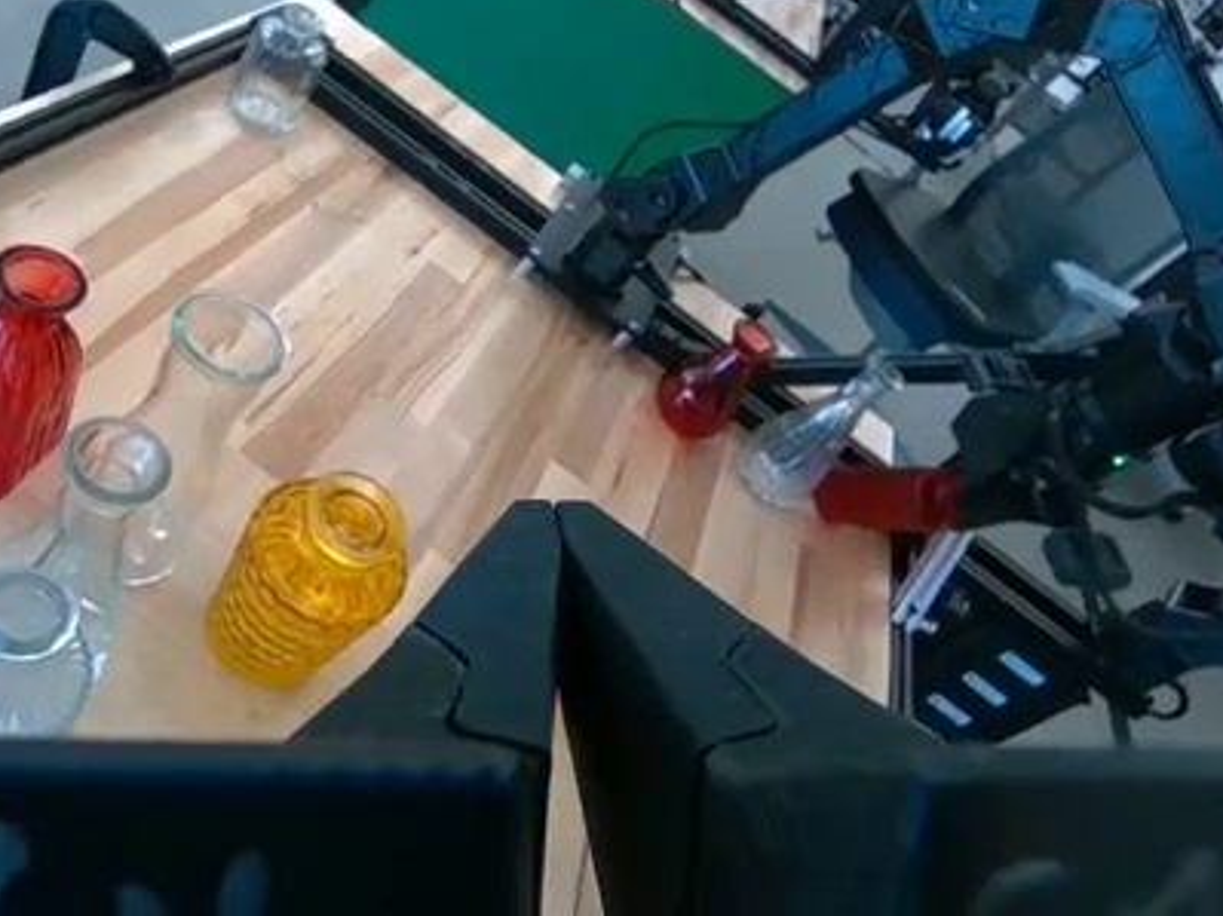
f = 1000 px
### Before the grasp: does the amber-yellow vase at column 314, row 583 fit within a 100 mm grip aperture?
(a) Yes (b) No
(a) Yes

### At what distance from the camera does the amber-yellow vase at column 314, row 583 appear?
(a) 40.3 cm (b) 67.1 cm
(a) 40.3 cm

